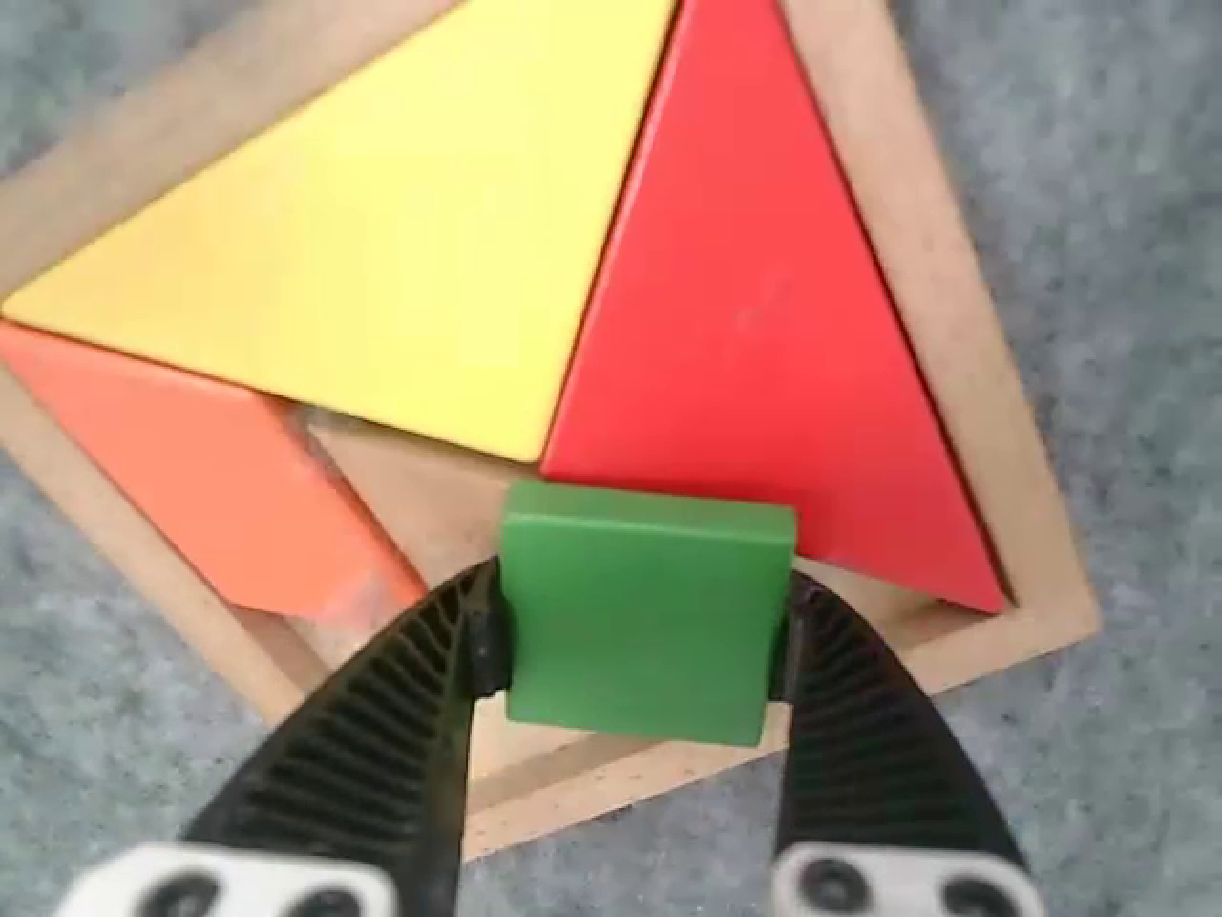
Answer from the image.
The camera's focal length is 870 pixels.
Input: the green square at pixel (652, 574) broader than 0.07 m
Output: No
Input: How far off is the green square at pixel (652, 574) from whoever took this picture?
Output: 0.110 m
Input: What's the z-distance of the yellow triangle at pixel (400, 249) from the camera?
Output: 0.103 m
